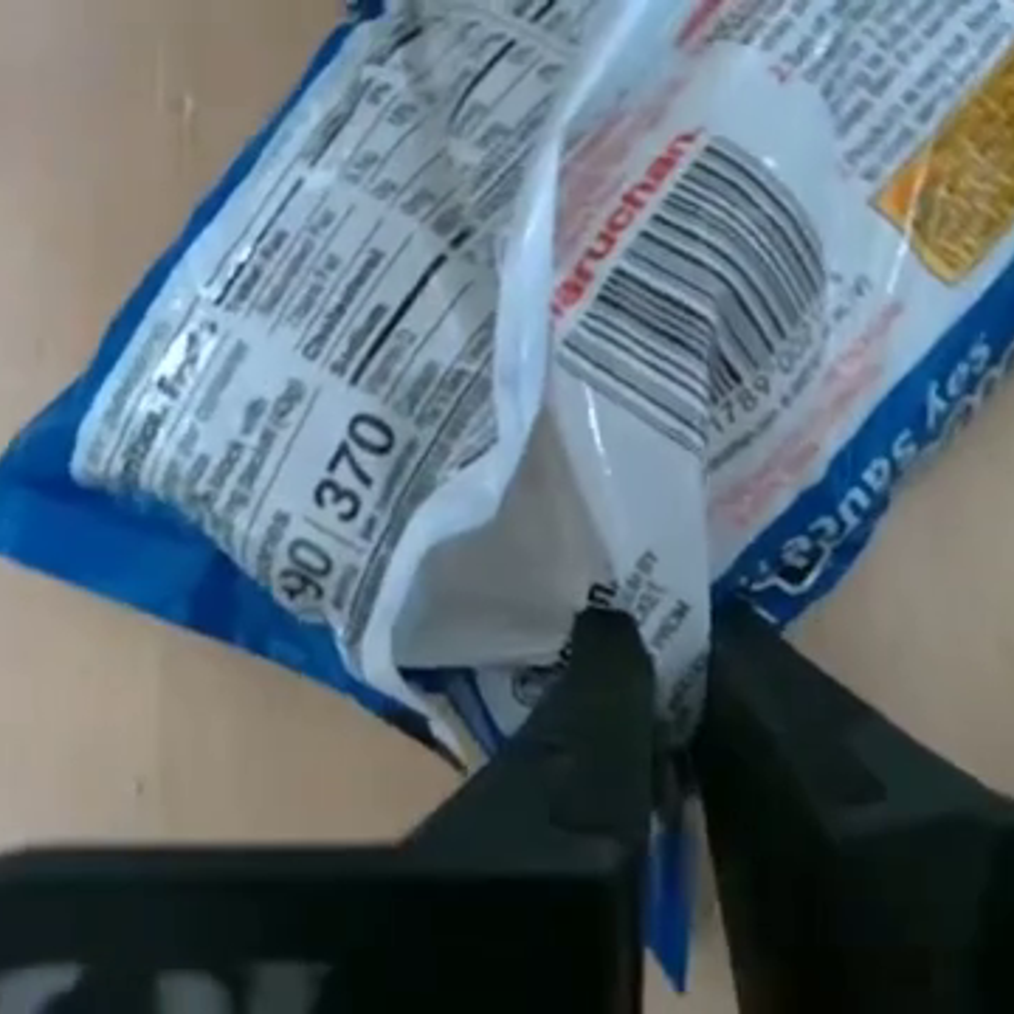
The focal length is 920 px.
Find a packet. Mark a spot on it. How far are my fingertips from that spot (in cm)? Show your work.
Where the fingertips would meet: pixel (664, 663), depth ≈ 10.9 cm
Packet: pixel (632, 257), depth ≈ 10.5 cm
Forward = object depth − fingertip depth = 10.5 − 10.9 = -0.4 cm
Right of the fingertips ≈ -0.4 cm
Down from the fingertips ≈ -4.7 cm
Distance = √(forward² + right² + down²) = √((-0.4)² + (-0.4)² + (-4.7)²) = 4.7 cm
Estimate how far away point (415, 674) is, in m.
0.11
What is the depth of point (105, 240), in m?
0.14
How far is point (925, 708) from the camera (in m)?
0.11
